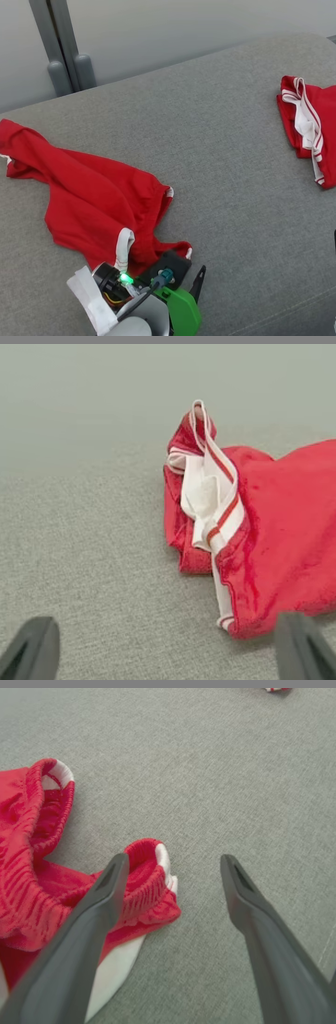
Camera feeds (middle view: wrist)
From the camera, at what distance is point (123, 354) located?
806 millimetres

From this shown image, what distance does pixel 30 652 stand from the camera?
0.093 meters

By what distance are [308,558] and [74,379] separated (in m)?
0.593

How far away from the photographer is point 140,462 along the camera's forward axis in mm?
483

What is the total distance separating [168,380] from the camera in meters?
0.841

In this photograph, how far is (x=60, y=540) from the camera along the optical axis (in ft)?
1.177

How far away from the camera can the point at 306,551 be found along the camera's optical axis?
11.31 inches

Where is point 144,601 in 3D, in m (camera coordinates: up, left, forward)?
(-0.049, 0.012, 0.294)

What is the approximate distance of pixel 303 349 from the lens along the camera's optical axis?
88.8 centimetres

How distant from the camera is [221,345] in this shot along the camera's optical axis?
0.845 metres

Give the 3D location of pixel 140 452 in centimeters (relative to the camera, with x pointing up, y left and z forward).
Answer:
(5.3, 2.5, 50.8)

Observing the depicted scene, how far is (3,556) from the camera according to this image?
1.130 ft

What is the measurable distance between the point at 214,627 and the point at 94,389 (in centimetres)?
59.9

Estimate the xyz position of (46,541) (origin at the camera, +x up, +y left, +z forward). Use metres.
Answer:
(-0.020, 0.081, 0.360)
